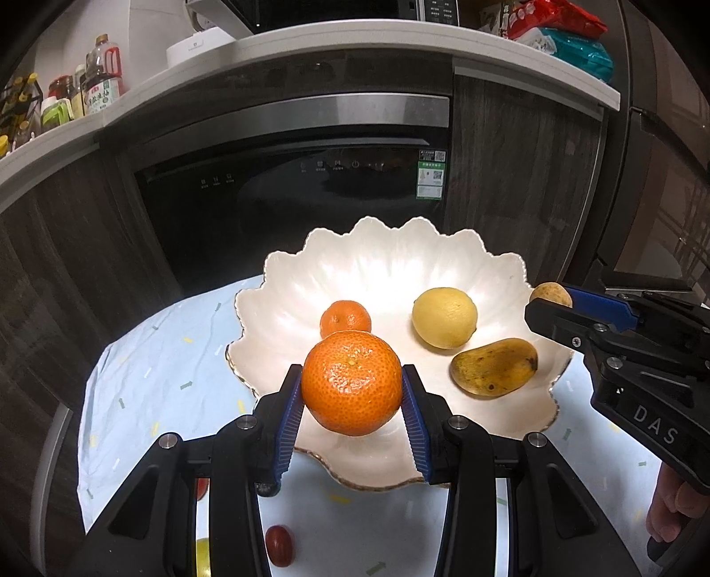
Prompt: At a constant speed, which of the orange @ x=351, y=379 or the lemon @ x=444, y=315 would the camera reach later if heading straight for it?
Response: the lemon

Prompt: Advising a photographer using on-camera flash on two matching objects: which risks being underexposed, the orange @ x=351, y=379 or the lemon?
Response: the lemon

